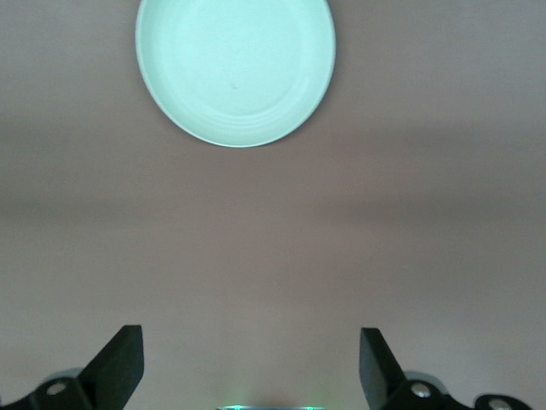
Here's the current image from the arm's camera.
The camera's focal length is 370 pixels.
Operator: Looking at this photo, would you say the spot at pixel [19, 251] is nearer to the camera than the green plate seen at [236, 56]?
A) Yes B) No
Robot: B)
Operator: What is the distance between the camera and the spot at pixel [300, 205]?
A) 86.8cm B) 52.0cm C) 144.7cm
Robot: B)
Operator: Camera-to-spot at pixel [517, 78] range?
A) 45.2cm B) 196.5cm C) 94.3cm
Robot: A)
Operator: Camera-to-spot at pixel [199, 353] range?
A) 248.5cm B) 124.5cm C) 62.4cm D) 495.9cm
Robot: C)
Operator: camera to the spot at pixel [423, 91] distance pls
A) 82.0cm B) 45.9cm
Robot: B)
